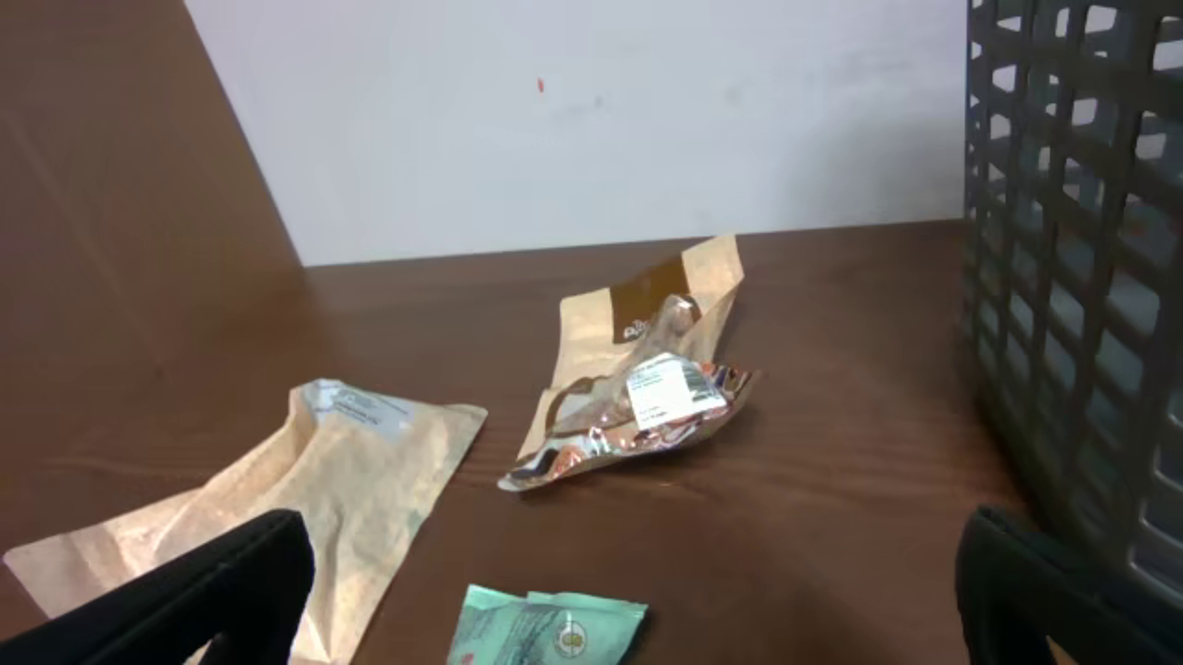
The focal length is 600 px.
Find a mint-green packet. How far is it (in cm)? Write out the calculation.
Position in the image: (544, 628)
Opposite edges: (459, 625), (638, 625)
Apparent span = 638 - 459 = 179 px
Actual span ~ 7.5 cm
Depth = focal length * actual span / apparent span = 600 * 7.5 / 179 = 25.1 cm
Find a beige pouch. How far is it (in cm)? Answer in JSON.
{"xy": [363, 453], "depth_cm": 35.4}
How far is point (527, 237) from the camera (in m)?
0.665
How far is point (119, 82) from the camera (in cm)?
53.2
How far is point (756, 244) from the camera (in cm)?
58.5
